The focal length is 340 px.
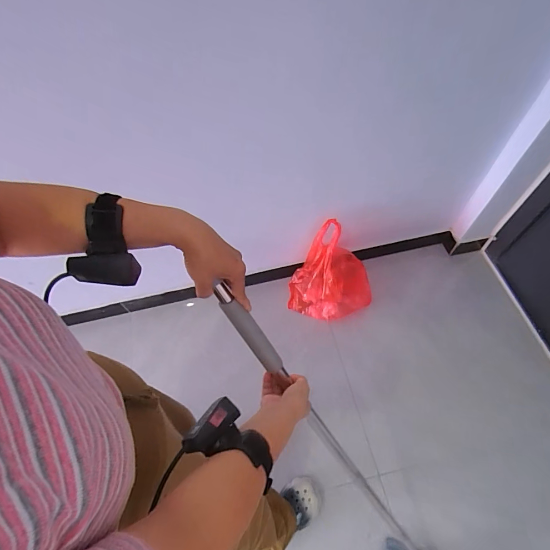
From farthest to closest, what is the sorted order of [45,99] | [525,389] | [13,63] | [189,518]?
[525,389]
[45,99]
[13,63]
[189,518]

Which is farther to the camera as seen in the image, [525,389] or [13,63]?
[525,389]

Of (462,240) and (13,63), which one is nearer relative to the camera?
(13,63)

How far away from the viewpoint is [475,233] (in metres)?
1.38

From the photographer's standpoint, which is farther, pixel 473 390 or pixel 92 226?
pixel 473 390

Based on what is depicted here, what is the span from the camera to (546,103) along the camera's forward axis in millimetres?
929

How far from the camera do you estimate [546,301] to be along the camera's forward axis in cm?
142.3

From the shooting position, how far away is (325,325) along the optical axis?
1375 millimetres

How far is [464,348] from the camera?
136.3 cm

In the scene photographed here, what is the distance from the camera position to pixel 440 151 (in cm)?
114.4

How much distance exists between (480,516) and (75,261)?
158.2cm

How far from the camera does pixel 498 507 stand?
1.23 m

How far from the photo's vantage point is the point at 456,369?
1.37 meters

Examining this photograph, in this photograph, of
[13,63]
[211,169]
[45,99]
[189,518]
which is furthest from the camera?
[211,169]

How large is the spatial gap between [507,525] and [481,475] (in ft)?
0.51

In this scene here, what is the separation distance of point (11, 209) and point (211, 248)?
204 mm

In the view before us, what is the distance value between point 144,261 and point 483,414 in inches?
55.72

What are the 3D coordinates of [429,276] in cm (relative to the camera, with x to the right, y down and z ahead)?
(64.6, 0.8, 144.0)

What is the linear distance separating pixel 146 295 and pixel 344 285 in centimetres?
77.7

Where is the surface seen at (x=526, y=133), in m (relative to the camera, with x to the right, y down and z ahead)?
(0.750, -0.421, 1.023)

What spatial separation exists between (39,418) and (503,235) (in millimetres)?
1615

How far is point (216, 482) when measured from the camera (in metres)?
0.34

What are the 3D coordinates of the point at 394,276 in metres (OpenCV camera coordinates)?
(0.505, 0.008, 1.450)
